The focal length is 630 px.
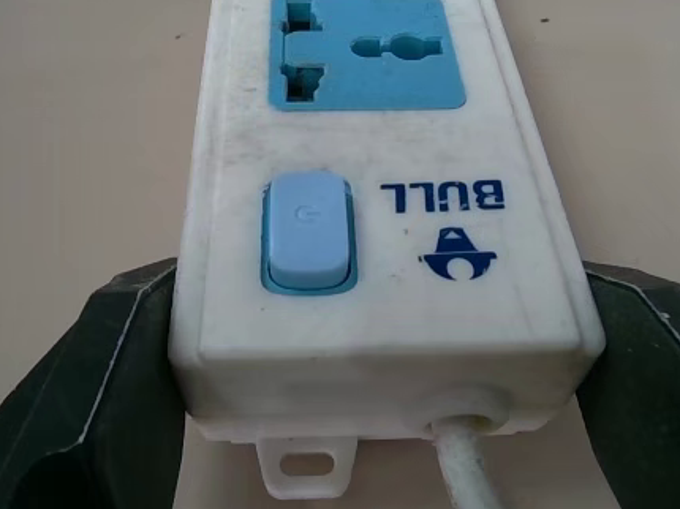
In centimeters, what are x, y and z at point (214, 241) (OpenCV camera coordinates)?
(-1.6, -0.2, 8.1)

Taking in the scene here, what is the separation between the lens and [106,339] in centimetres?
6.9

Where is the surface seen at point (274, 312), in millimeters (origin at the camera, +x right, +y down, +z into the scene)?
(-8, 7, 76)

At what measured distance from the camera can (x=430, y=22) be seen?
108 mm

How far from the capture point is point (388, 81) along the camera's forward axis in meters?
0.099

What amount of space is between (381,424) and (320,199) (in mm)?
31

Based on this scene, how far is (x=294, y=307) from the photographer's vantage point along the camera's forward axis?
76 millimetres

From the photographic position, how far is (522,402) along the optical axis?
8.3 cm

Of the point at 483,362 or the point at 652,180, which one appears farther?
the point at 652,180

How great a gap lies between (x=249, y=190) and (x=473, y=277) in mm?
32

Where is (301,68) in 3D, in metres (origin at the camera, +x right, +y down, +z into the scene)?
(-0.006, -0.030, 0.100)

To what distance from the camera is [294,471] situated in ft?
0.320

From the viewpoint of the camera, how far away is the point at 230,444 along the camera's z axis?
0.350 feet

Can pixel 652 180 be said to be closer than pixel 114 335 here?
No

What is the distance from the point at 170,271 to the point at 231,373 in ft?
0.065

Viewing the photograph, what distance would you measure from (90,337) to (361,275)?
33mm

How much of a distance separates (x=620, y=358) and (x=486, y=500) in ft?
0.078

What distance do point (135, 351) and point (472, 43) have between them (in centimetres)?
7.4

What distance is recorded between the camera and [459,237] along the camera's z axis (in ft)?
0.271

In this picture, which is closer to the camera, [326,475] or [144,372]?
[144,372]

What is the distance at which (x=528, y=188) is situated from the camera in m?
0.088
